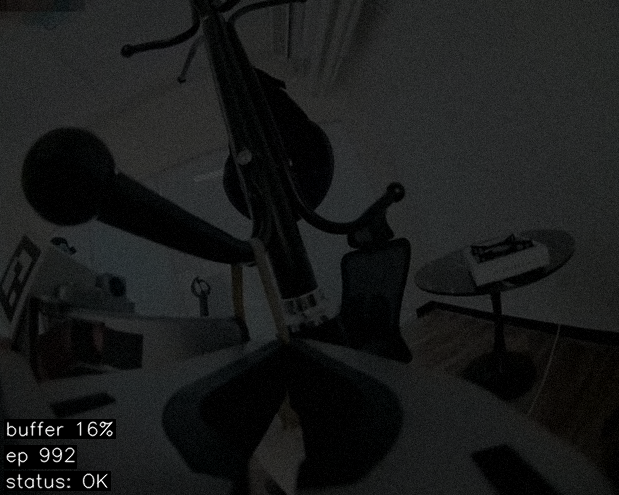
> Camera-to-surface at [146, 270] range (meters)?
1.60
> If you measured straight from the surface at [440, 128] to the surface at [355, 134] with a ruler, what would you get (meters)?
0.97
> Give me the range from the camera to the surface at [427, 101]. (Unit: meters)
1.24
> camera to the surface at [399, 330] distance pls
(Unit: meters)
0.82
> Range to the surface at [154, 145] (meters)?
1.66
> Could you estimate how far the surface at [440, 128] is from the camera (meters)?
1.26
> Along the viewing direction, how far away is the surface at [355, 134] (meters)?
2.01
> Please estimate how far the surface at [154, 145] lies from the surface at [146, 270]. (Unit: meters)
1.45
